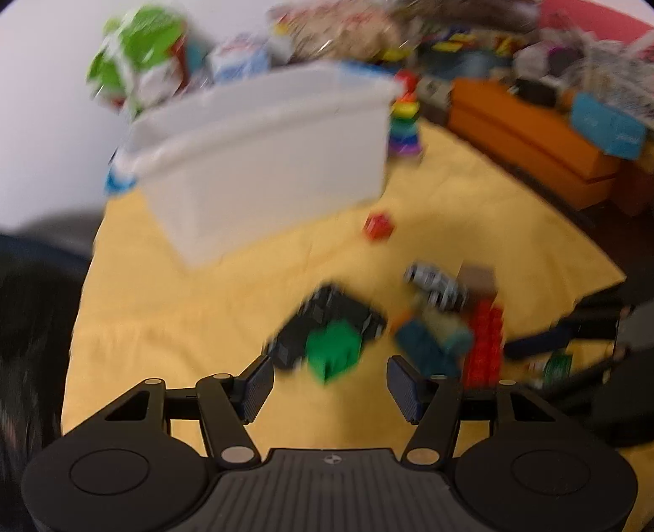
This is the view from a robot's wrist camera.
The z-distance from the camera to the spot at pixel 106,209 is 44.8cm.
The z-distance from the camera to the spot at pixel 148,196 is 23.3cm.
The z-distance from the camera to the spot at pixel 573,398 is 9.6cm.
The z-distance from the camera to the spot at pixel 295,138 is 26.0cm.
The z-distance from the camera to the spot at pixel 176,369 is 22.4cm.
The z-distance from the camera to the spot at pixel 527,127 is 38.4cm.
